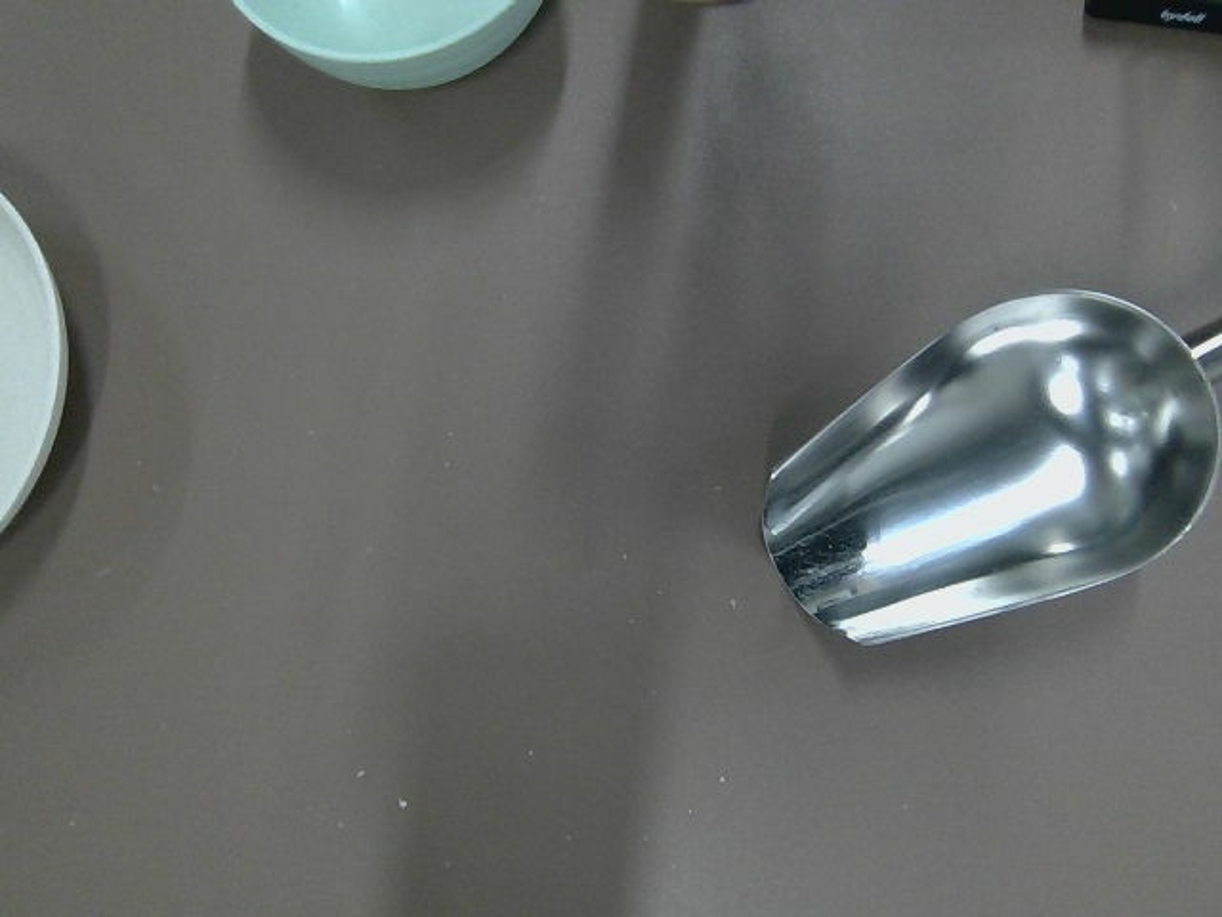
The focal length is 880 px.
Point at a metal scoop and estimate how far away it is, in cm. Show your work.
Pixel: (1033, 457)
Edges: (962, 323), (1040, 599)
Apparent size = sqrt((1040 - 962)**2 + (599 - 323)**2) = 287 px
True size ~ 9.6 cm
Distance = focal length * true size / apparent size = 880 * 9.6 / 287 = 29.4 cm
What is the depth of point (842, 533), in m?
0.314
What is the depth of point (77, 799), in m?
0.336
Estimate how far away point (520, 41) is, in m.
0.362
